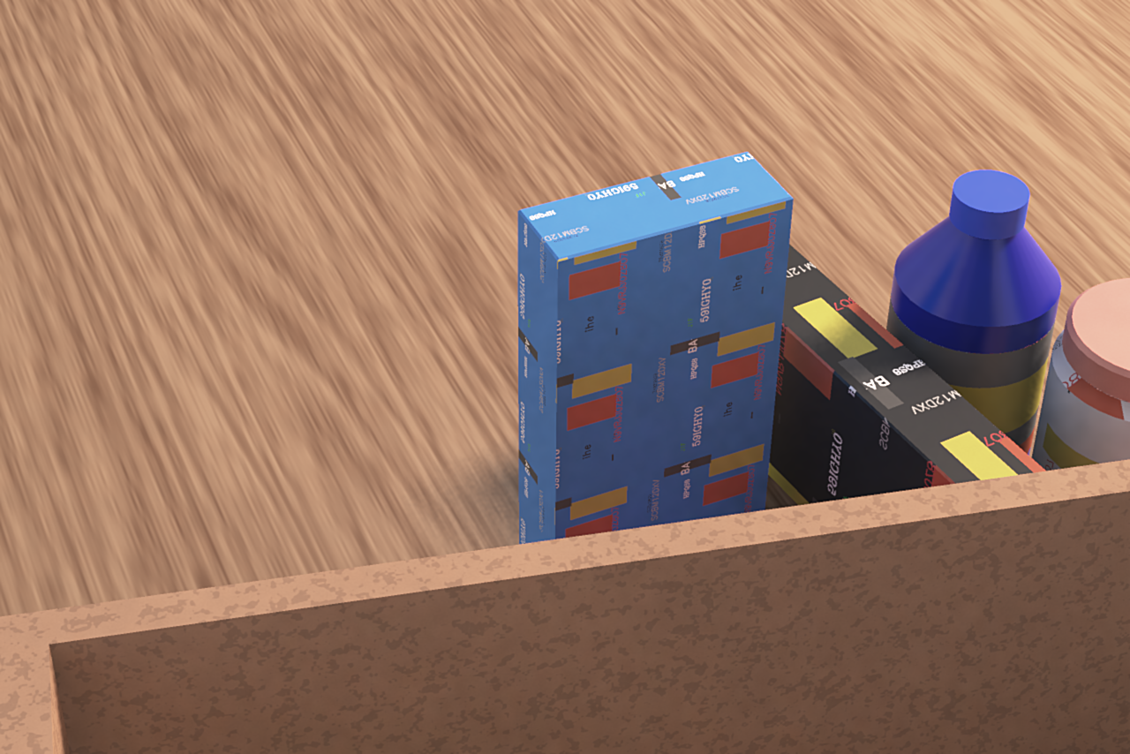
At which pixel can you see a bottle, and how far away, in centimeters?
[981, 302], 84.8 centimeters

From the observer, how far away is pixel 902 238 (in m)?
1.060

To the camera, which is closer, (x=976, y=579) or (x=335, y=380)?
(x=976, y=579)

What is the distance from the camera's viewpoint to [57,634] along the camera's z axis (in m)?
0.609

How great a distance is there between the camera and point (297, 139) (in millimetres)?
1125

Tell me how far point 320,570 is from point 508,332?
6.91 inches

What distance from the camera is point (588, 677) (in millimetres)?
662

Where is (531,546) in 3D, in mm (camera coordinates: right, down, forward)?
(-10, 51, 639)

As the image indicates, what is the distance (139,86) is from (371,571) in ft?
1.976

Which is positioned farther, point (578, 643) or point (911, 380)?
point (911, 380)

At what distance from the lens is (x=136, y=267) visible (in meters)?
1.036

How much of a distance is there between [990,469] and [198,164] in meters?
0.483

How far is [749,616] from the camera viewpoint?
2.166ft

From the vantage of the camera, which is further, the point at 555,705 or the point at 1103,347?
the point at 1103,347

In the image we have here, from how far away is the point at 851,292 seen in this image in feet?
3.364

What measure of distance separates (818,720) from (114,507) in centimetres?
34.4

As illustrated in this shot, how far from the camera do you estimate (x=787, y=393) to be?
884 millimetres

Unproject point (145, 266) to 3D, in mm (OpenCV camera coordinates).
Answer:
(-202, -53, 1036)
